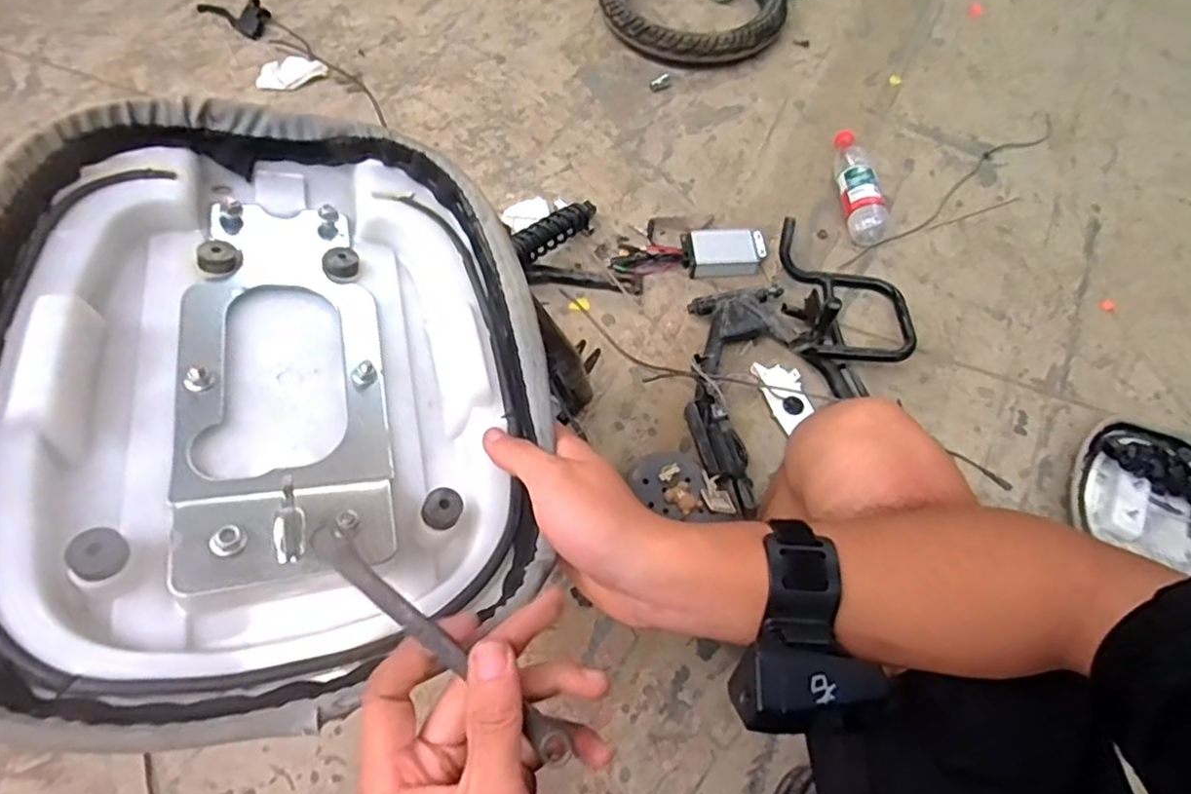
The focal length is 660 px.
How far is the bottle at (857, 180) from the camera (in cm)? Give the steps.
Edges: (843, 130), (875, 244)
Actual span: about 19.5 cm
Span in pixels = sqrt((875 - 843)^2 + (244 - 130)^2) = 118 px
Depth = focal length * actual span / span in pixels = 660 * 19.5 / 118 = 109.1 cm
